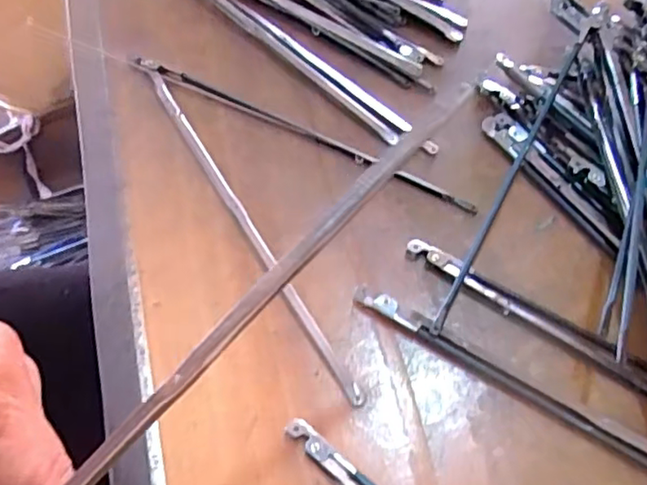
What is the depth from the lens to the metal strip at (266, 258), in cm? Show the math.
Opposite edges: (146, 69), (361, 405)
True size across the line of sight: about 15.9 cm
Size in pixels = sqrt((361 - 146)^2 + (405 - 69)^2) = 399 px
Focal length: about 620 px
Distance = focal length * true size / size in pixels = 620 * 15.9 / 399 = 24.7 cm
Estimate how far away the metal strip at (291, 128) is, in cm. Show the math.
Opposite edges: (134, 59), (476, 207)
True size across the line of sight: about 16.2 cm
Size in pixels = sqrt((476 - 134)^2 + (207 - 59)^2) = 373 px
Distance = focal length * true size / size in pixels = 620 * 16.2 / 373 = 26.9 cm
